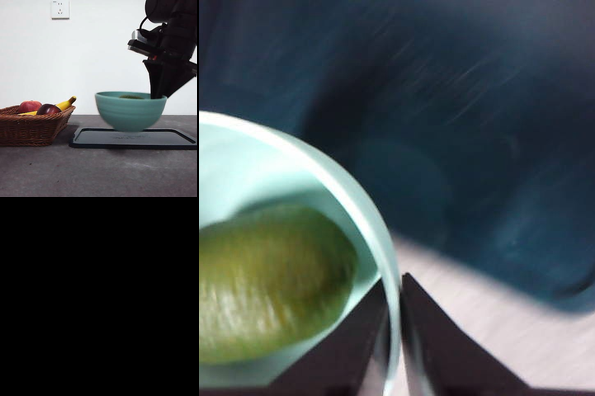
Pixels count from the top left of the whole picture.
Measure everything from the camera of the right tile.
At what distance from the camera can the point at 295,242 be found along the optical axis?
0.388 feet

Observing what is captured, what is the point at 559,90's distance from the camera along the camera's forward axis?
0.178 meters

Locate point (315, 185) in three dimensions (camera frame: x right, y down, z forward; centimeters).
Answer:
(-3.2, -0.5, 14.2)

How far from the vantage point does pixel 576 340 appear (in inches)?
7.64

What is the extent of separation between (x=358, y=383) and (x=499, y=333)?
0.151m

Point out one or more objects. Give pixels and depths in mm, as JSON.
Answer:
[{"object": "avocado", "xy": [252, 283], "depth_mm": 110}]

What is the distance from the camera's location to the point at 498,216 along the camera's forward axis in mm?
190

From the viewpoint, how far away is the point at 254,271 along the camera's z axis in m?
0.111

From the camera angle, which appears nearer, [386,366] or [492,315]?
[386,366]

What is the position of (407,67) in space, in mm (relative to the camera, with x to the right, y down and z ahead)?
(5, -67, 191)

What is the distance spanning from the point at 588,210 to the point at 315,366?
0.156 metres

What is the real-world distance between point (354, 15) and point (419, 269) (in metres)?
0.139

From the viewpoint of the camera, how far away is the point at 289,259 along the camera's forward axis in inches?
4.51

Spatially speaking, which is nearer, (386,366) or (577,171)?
(386,366)

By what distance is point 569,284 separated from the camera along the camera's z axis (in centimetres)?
18.7

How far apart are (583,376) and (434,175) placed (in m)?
0.131

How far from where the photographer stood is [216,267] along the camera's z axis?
4.42 inches

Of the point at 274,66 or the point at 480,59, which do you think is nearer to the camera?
the point at 480,59
